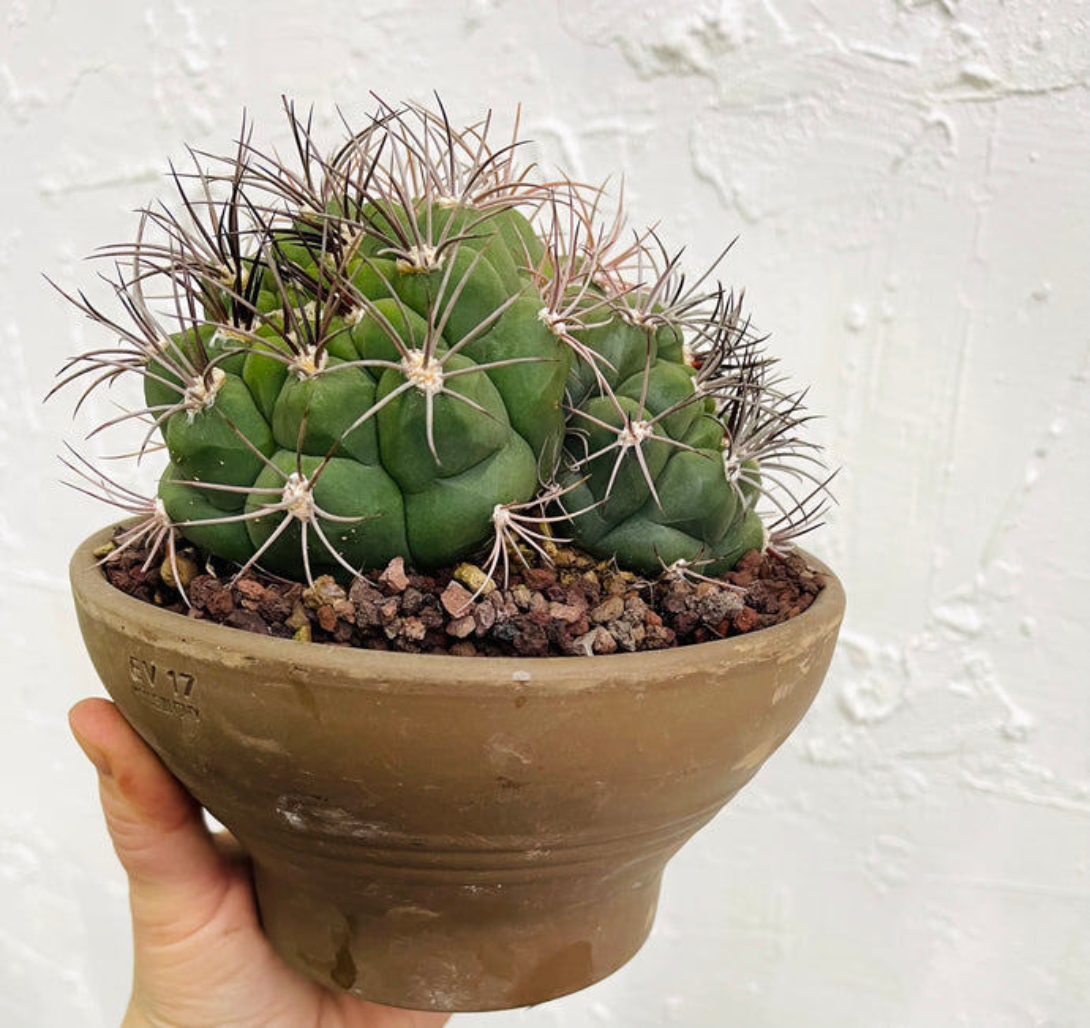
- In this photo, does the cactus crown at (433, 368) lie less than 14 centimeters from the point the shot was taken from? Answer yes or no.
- no
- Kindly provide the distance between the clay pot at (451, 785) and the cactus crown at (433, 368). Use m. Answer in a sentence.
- The cactus crown at (433, 368) lies at a distance from the clay pot at (451, 785) of about 0.089 meters.
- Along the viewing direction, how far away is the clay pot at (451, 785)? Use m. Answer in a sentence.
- The clay pot at (451, 785) lies at roughly 0.328 meters from the camera.
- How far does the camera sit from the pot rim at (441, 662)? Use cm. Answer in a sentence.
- Looking through the camera, the pot rim at (441, 662) is about 31.8 centimeters away.
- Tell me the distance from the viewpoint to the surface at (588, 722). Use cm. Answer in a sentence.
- Looking through the camera, the surface at (588, 722) is about 32.5 centimeters away.
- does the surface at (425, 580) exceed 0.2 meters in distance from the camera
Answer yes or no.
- yes
